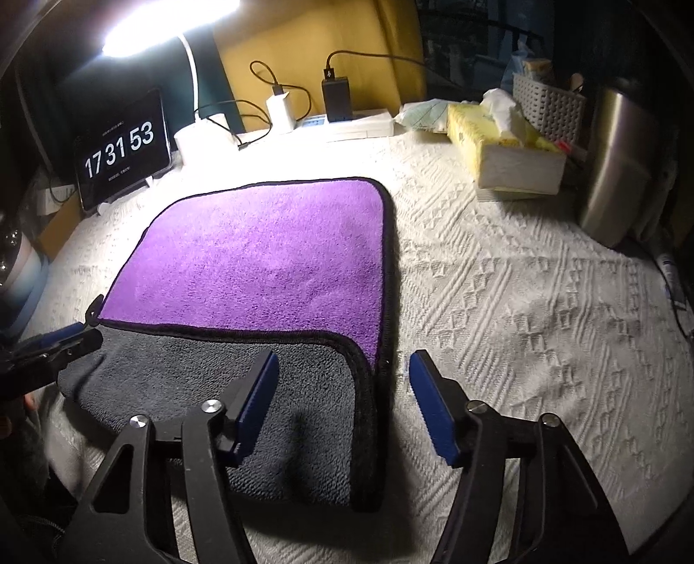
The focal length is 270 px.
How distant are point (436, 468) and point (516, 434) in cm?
6.8

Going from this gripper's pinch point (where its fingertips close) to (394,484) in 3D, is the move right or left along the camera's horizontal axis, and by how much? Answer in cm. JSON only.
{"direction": "right", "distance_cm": 2.5}

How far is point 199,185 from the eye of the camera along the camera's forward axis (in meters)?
0.331

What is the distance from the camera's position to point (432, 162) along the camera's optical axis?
28.9cm

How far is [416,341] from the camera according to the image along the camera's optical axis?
0.518 feet

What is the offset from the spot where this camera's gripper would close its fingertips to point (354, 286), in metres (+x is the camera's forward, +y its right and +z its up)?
(0.054, 0.006, 0.035)

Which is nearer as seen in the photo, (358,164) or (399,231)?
(399,231)

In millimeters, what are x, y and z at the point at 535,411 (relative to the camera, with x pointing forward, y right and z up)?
(114, 113, -75)

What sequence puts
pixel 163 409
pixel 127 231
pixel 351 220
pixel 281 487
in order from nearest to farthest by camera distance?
pixel 281 487 → pixel 163 409 → pixel 351 220 → pixel 127 231

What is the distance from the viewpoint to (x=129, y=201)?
0.356 m

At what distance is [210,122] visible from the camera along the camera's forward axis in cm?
33.3

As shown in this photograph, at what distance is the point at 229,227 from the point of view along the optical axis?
0.816ft

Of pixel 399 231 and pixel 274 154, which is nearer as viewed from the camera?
pixel 399 231

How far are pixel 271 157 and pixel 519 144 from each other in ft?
1.041

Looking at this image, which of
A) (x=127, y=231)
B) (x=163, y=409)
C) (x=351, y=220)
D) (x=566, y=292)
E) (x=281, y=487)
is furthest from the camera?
(x=127, y=231)

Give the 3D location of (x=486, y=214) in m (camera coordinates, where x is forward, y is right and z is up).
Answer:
(0.221, 0.133, 0.065)

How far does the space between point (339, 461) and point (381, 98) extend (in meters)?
0.466

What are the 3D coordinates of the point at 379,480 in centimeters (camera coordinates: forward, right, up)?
(10.0, 1.6, -9.2)

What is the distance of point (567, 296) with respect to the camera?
0.152m

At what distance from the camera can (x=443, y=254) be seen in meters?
0.198

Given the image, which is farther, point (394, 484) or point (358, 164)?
point (358, 164)

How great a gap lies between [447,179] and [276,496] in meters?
0.310

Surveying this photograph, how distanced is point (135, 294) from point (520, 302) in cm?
33.9

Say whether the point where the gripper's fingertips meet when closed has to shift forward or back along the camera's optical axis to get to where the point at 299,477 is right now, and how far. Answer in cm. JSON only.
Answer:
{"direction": "back", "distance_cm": 3.2}

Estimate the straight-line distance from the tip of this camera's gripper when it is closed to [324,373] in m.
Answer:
0.020

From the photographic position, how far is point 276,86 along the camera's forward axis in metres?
0.307

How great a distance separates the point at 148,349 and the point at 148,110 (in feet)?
1.548
